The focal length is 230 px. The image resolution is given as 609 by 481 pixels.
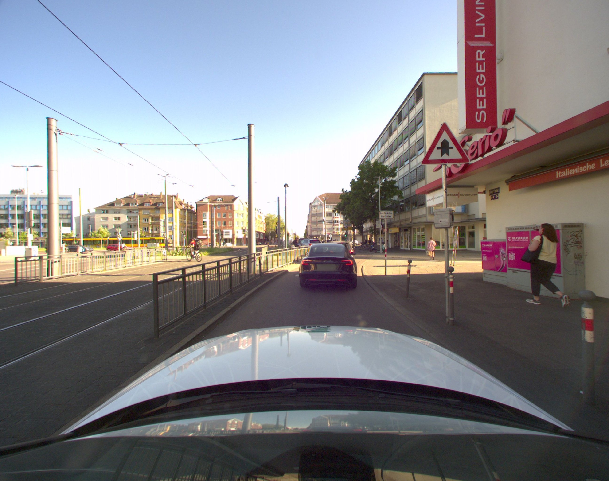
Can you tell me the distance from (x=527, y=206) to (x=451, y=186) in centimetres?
221

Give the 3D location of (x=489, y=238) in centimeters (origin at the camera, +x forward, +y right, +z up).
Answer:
(747, 592, 0)

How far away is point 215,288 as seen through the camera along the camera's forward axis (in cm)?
532

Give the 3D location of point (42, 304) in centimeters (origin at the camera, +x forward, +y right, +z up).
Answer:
(535, -625, -150)

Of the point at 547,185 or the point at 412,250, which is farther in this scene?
the point at 412,250

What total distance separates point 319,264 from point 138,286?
6.01 meters

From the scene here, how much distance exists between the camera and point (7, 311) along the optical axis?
482cm

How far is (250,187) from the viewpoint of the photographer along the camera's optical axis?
32.5 ft

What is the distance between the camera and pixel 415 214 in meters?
28.1

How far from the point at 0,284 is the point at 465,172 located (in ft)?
54.3

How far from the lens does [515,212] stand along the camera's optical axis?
22.5ft

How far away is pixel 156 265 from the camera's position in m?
13.8

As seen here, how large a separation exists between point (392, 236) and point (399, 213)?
4667 millimetres

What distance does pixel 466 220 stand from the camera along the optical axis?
2294 cm

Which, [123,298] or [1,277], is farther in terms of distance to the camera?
[1,277]

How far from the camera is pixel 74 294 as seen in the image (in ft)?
20.7

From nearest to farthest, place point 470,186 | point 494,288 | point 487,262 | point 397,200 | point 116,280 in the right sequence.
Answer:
point 494,288, point 487,262, point 470,186, point 116,280, point 397,200

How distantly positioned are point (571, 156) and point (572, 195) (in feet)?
2.89

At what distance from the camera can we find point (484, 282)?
7370 millimetres

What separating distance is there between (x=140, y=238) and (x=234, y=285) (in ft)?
242

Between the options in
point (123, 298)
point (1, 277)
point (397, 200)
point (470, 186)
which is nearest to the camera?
point (123, 298)

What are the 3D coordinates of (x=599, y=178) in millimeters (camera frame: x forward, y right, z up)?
(4900, 6253, 1287)

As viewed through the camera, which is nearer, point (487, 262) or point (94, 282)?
point (487, 262)
